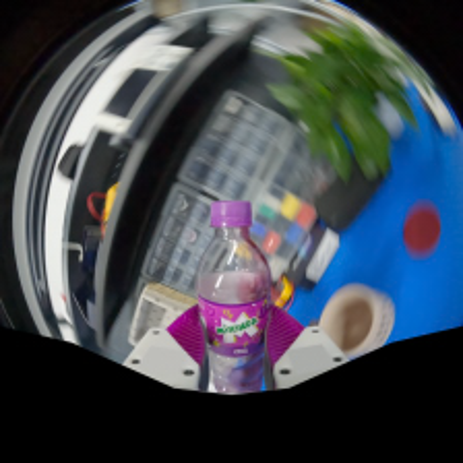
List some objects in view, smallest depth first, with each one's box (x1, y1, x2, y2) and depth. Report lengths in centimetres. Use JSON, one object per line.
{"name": "paper cup", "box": [318, 283, 395, 358], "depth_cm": 20.0}
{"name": "colorful block", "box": [296, 203, 316, 229], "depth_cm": 39.1}
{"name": "colorful block", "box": [281, 192, 300, 221], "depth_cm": 39.4}
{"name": "colorful block", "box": [285, 223, 304, 246], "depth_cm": 40.1}
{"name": "colorful block", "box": [258, 205, 277, 219], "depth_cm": 40.6}
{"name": "colorful block", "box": [263, 232, 281, 254], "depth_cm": 41.3}
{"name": "colorful block", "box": [250, 221, 267, 238], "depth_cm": 41.4}
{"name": "white small box", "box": [128, 283, 196, 345], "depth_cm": 47.5}

